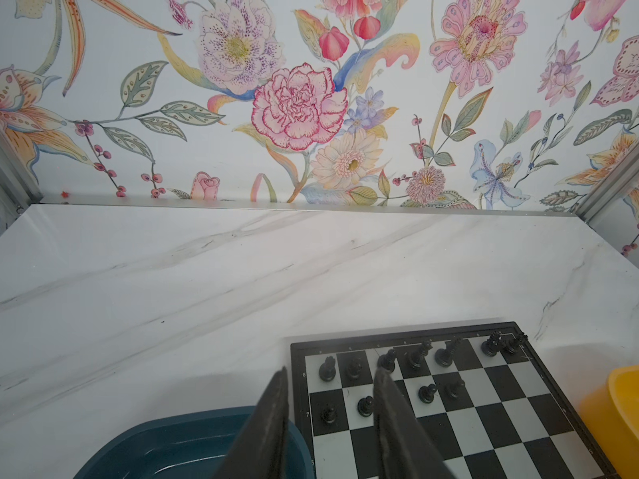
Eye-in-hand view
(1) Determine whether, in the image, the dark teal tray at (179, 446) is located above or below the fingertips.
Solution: Below.
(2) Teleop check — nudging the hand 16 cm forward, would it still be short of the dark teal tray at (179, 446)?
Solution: No.
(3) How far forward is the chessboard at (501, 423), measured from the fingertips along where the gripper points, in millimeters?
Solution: About 108 mm.
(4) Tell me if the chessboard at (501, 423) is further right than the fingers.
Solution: Yes.
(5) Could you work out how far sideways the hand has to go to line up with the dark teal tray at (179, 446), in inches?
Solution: 5.0 in left.
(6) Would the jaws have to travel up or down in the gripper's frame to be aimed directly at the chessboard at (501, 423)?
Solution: Down.
